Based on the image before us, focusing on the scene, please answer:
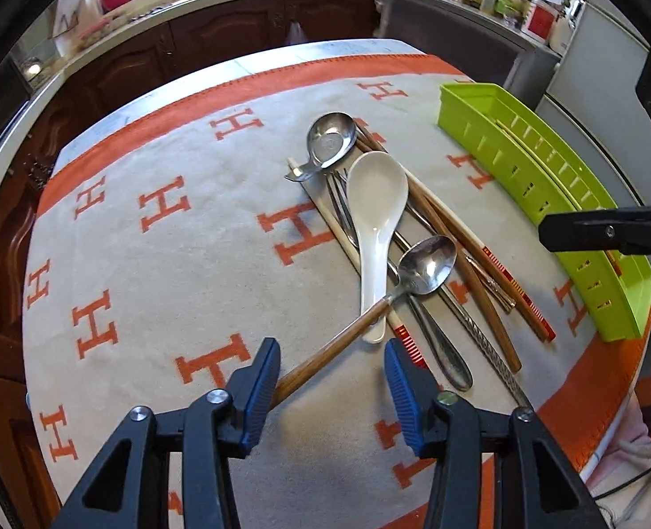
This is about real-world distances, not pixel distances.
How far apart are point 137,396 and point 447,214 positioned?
0.250m

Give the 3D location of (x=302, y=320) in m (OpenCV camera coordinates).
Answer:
(-0.013, 0.032, 0.155)

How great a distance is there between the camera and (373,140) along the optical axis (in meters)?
0.213

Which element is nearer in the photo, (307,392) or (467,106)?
(307,392)

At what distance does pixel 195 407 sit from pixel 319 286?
107 mm

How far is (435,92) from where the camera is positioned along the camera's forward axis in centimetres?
28.5

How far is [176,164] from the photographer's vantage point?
0.214 meters

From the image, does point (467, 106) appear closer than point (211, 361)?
No

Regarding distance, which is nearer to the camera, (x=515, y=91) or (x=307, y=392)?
(x=307, y=392)

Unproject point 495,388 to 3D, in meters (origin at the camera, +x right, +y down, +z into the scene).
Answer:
(0.108, 0.078, 0.136)

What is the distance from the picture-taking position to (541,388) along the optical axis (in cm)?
13.2

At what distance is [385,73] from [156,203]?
1.062ft

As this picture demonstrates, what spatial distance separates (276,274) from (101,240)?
16.9 centimetres

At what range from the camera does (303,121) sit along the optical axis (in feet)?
0.783

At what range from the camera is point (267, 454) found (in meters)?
0.120

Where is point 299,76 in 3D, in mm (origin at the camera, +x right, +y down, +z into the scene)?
(-33, -241, 288)

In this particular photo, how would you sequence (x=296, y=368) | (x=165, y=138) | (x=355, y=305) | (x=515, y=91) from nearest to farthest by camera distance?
1. (x=296, y=368)
2. (x=355, y=305)
3. (x=165, y=138)
4. (x=515, y=91)

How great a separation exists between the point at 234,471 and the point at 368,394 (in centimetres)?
9.0

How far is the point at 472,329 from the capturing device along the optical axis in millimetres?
150

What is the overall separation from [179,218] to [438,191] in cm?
20.5

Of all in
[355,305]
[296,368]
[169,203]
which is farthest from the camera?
[169,203]

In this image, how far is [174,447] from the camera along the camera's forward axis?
2.43 inches

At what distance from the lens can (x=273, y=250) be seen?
0.575ft
